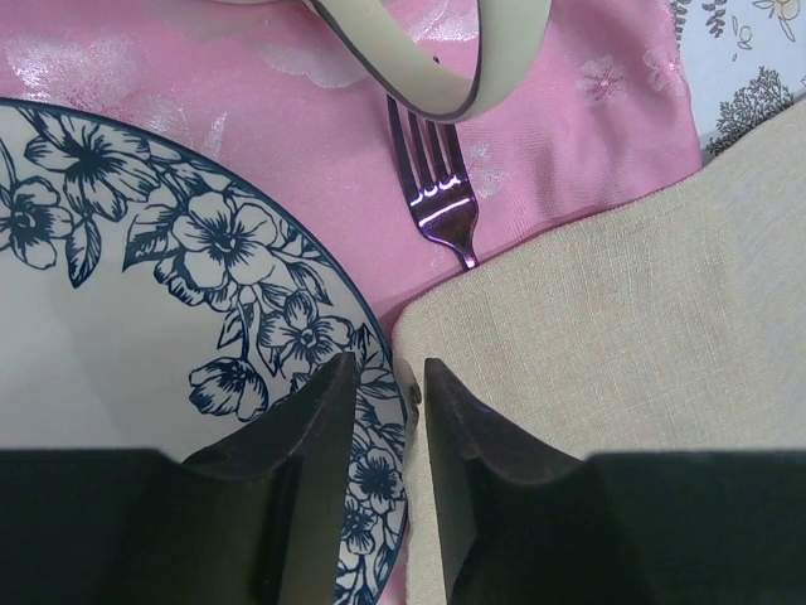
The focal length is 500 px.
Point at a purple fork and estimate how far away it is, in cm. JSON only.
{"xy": [443, 207], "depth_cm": 16.9}
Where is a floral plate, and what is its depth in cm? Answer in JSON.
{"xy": [171, 305], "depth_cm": 14.7}
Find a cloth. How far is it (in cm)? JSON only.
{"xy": [645, 327], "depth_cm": 19.9}
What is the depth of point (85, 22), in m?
0.128
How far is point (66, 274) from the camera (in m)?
0.137
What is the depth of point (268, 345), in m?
0.156
